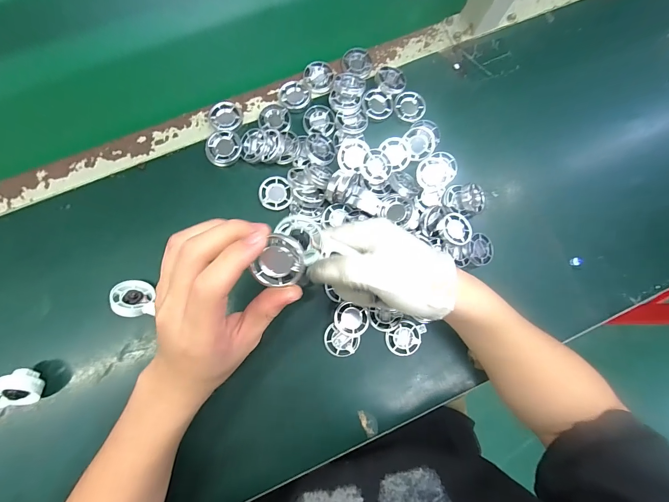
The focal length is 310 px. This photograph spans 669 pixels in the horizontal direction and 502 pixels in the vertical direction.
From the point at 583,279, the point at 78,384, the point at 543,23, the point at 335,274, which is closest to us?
the point at 335,274

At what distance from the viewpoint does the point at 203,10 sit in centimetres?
43.3

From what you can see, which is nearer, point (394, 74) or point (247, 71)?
point (394, 74)

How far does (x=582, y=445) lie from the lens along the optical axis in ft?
0.976

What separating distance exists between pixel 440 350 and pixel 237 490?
0.270 meters

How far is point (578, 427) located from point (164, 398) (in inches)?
15.09

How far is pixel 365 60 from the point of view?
0.397 meters

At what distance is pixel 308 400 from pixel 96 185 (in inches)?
13.89

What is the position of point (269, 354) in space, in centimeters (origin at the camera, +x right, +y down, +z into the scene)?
(-7.4, 11.8, 35.7)

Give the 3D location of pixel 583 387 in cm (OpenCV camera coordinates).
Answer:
(23.3, 12.8, 29.2)

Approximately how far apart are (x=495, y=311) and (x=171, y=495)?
0.367 meters

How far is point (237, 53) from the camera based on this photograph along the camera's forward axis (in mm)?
427

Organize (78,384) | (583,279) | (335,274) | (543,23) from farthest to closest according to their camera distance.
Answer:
(543,23) > (583,279) > (78,384) > (335,274)

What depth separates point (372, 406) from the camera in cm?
35.1

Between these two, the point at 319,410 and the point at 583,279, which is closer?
the point at 319,410

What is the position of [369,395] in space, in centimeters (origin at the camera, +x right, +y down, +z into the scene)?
(3.9, 16.3, 35.1)

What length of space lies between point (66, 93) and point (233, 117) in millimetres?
227

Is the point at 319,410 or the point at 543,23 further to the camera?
the point at 543,23

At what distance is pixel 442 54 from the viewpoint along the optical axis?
0.410 metres

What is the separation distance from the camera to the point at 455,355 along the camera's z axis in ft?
1.185

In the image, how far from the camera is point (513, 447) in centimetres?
52.4

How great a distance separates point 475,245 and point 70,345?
47.4 cm

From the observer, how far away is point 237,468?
13.51 inches
